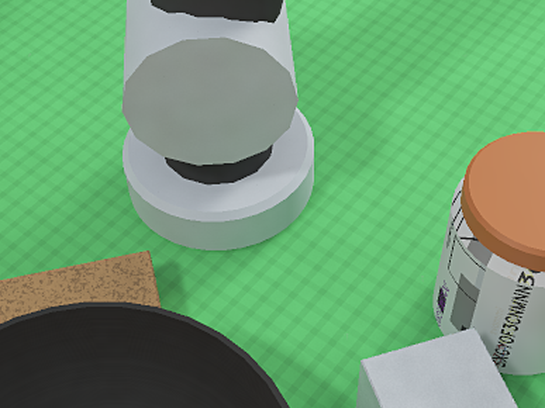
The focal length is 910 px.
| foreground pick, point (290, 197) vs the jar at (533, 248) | the jar at (533, 248) |
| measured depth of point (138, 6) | 0.464 m |
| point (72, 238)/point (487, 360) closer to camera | point (487, 360) |
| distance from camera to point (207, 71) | 0.438 m |
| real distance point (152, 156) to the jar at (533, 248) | 0.236 m |
